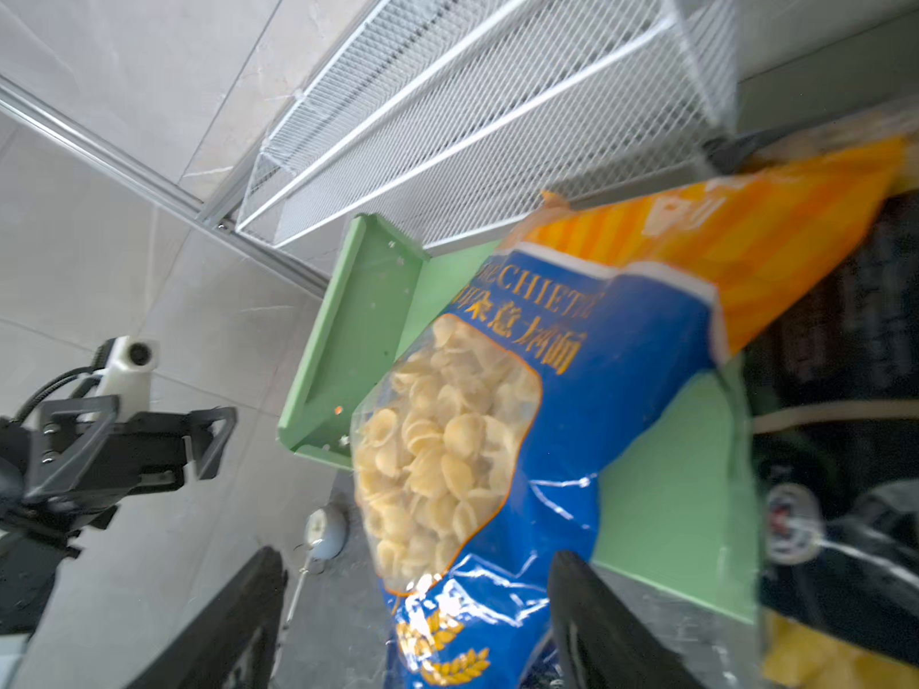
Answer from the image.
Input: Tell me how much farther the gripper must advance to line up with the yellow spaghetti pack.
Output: 6.3 cm
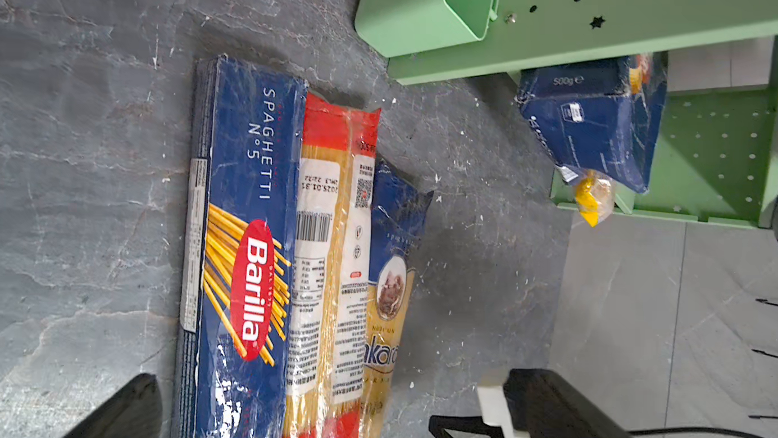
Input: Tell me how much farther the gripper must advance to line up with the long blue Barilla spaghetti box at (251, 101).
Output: 17.4 cm
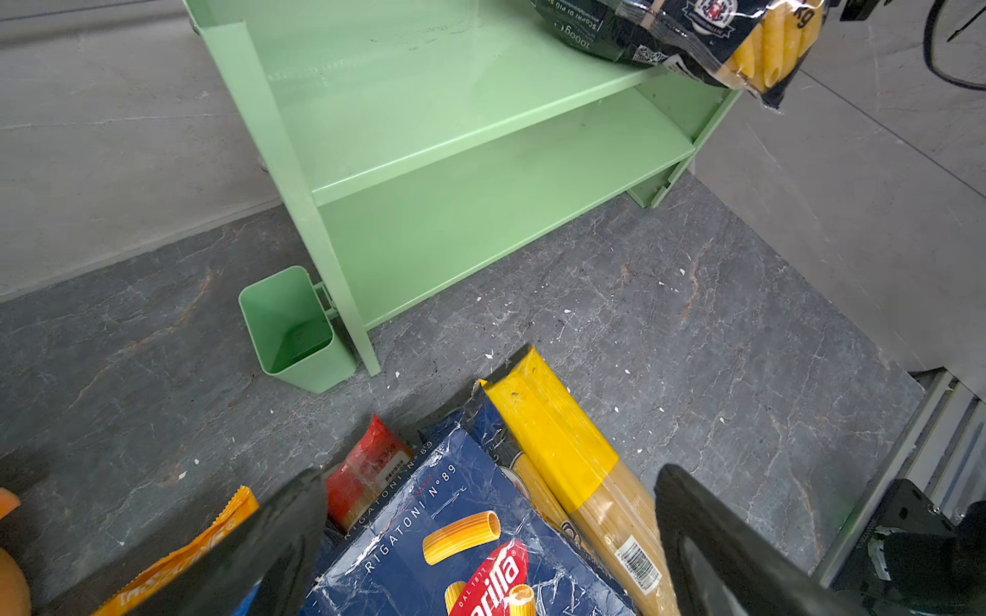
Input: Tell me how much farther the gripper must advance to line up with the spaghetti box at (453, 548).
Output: 9.2 cm
